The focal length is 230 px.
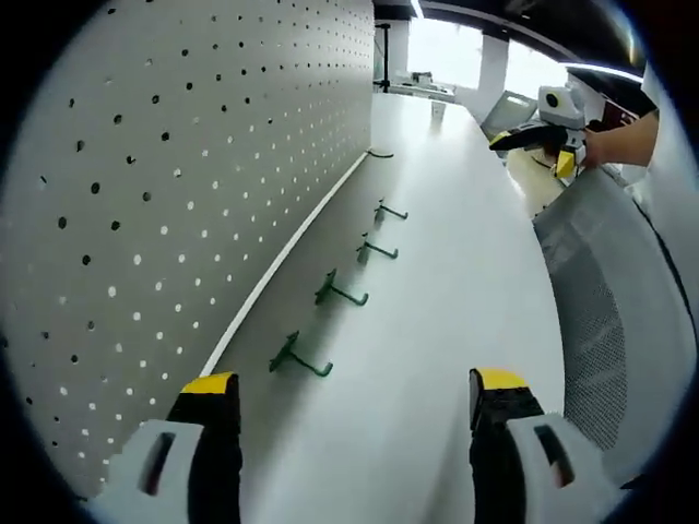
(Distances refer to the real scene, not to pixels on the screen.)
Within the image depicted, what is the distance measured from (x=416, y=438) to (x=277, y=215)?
0.247 metres

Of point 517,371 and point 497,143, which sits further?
point 497,143

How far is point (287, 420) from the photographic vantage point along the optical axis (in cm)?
15.0

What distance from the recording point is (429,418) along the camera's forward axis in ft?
0.491

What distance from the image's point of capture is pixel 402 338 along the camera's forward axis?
20.0 centimetres

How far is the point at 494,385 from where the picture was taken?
7.4 centimetres

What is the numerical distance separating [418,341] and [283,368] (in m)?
0.123

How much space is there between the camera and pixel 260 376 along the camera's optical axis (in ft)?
0.571

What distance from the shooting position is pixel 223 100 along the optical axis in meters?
0.112

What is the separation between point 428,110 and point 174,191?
4.162 feet

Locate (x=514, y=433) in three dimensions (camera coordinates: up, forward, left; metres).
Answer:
(-0.053, 0.044, -0.051)

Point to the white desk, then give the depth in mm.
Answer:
(437, 326), 206 mm

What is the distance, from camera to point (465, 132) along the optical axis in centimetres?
70.6

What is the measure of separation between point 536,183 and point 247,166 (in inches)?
136.11

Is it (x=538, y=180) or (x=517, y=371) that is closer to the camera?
(x=517, y=371)

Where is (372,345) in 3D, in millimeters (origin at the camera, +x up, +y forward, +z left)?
(-69, 196, -18)

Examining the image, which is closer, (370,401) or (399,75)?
(370,401)

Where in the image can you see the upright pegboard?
[164, 164]

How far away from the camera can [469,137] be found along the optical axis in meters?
0.659
